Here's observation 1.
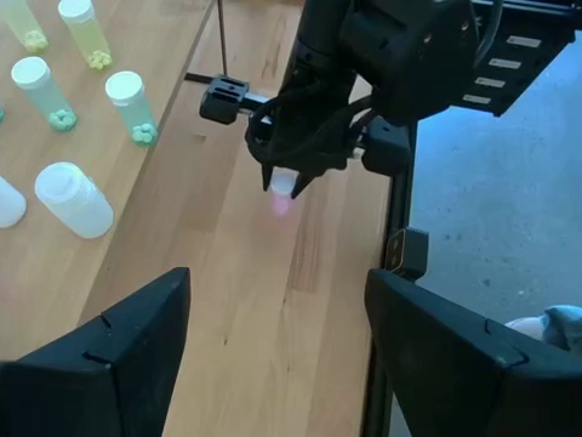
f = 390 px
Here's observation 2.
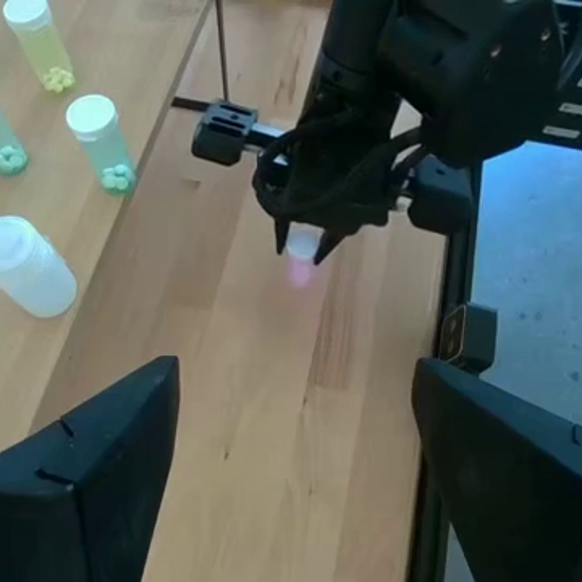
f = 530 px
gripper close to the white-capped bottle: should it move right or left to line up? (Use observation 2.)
Left

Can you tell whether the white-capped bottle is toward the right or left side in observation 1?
Left

